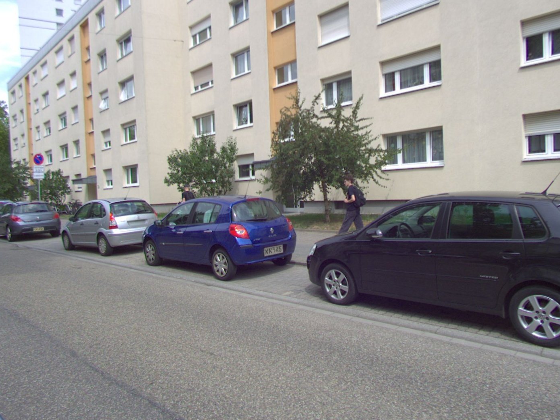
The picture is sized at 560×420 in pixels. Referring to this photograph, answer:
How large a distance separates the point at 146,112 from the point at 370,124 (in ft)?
50.0

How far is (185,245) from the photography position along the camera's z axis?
7.80 meters

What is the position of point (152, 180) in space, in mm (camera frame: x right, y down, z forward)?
(-7786, -1735, 24754)

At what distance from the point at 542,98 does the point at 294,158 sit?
24.6 feet

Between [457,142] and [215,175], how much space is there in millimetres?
11700

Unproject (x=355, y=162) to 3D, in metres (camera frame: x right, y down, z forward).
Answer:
(2.52, -1.55, 13.34)

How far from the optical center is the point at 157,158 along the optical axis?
25.0 meters

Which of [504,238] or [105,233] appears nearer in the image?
[504,238]

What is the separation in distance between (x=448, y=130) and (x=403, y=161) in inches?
84.6

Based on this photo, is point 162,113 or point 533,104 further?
point 162,113

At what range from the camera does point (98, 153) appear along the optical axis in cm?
3034

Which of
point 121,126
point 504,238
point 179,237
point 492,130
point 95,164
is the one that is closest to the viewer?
point 504,238

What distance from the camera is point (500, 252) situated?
4013 millimetres

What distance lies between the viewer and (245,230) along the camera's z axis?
7.21 meters

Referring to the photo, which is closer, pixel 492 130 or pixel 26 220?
pixel 492 130

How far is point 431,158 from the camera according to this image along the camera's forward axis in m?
14.4

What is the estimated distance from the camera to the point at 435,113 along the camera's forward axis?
45.5ft

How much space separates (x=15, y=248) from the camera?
46.4 ft

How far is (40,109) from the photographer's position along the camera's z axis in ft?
135

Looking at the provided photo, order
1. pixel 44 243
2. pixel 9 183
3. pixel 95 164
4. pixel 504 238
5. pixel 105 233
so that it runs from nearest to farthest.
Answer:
pixel 504 238 < pixel 105 233 < pixel 44 243 < pixel 95 164 < pixel 9 183

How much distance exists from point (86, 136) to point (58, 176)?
416 centimetres

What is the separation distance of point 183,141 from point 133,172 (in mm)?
4402

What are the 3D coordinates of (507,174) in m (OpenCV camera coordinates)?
(7.10, -1.08, 12.34)
